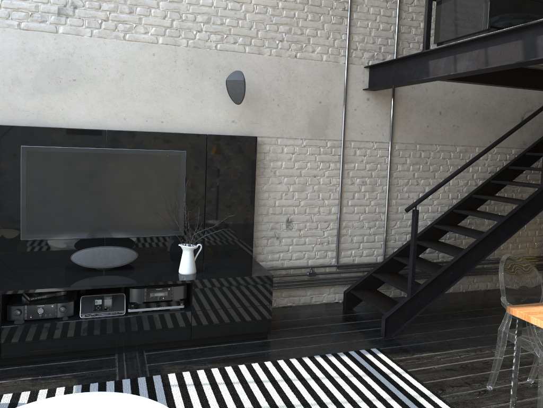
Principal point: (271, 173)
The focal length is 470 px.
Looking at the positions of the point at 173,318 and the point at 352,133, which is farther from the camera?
the point at 352,133

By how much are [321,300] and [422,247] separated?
4.05 ft

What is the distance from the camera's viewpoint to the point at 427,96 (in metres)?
5.19

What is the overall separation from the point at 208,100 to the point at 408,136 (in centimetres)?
224

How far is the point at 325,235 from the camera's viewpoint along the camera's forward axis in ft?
16.1

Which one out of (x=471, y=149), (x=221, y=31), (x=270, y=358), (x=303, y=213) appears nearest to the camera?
(x=270, y=358)

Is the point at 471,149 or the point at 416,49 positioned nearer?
the point at 416,49

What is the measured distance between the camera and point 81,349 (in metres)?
3.52

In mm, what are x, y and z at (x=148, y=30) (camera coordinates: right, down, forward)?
(-1092, -1268, 4173)

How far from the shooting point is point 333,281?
16.2 ft

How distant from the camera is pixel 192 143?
428 centimetres

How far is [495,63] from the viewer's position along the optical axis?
3.32m

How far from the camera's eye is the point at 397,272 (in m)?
4.92

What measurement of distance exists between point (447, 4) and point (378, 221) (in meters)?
2.30

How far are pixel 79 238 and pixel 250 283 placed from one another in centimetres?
149

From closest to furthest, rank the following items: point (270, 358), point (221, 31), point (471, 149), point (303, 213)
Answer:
1. point (270, 358)
2. point (221, 31)
3. point (303, 213)
4. point (471, 149)

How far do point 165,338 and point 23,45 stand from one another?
104 inches

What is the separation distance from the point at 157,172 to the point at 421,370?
2.67 meters

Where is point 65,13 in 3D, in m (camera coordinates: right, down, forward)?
(-1.73, -1.34, 3.94)

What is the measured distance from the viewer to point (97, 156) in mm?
3957

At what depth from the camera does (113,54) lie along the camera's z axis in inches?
161

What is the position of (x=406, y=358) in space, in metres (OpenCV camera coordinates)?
(1.08, 1.48, 3.75)

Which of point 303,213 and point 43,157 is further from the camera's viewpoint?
point 303,213
